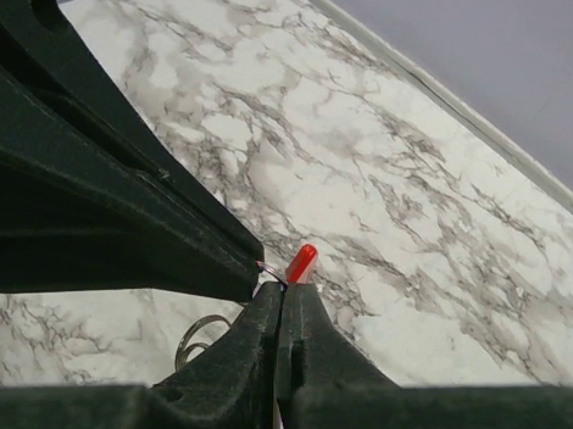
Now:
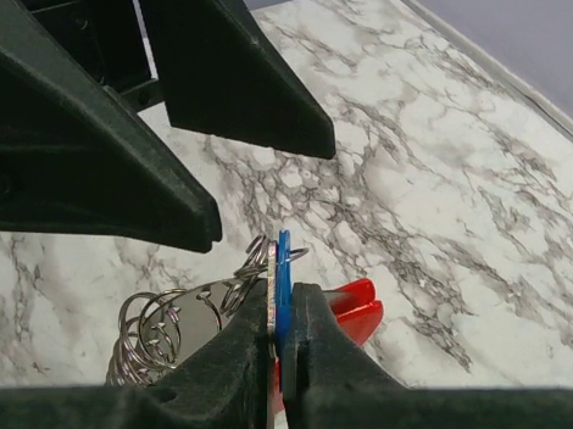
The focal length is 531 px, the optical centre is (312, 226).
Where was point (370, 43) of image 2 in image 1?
[245, 23]
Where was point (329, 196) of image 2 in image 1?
hidden
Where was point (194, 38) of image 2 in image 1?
moved
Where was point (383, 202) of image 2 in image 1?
[272, 203]
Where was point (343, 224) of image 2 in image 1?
hidden
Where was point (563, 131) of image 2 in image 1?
[448, 107]
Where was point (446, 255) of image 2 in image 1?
[342, 254]
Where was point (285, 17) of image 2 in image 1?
out of view
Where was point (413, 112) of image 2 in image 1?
[297, 99]
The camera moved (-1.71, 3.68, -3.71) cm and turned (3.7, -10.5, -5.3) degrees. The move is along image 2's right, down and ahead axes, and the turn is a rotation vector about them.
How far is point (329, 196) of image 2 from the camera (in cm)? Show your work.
Match in image 1: hidden, so can't triangulate
Depth ~ 55.0 cm
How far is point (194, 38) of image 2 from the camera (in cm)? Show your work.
Match in image 1: it moved, so can't triangulate
Depth ~ 16.7 cm
